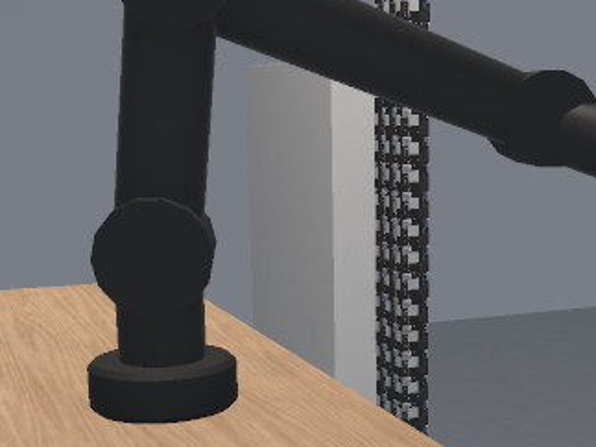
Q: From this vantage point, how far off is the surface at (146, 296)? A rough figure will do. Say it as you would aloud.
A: Seventy-two centimetres
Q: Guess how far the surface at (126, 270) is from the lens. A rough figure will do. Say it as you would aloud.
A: Seventy-two centimetres
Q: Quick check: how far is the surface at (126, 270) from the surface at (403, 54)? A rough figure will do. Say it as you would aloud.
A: Twenty-six centimetres
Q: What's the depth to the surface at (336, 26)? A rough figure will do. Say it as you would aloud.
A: Seventy-six centimetres
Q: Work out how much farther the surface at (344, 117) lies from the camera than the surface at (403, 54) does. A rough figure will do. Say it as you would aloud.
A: One hundred ninety-three centimetres
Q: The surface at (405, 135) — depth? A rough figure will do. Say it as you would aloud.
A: Two hundred sixteen centimetres
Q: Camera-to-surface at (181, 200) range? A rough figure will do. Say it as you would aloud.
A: Seventy-three centimetres
